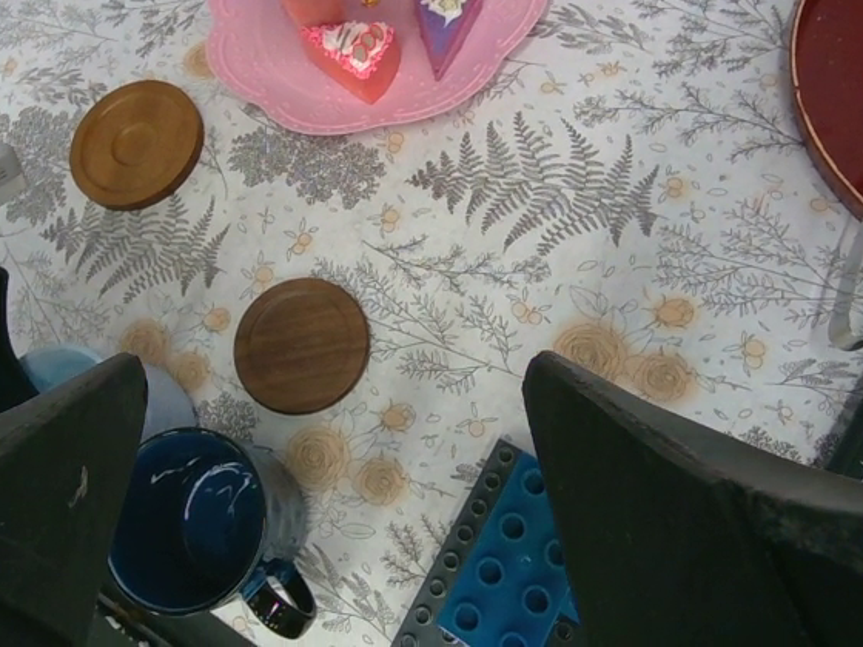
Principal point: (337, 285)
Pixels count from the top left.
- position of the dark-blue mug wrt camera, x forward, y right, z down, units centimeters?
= (39.8, -7.3, 13.8)
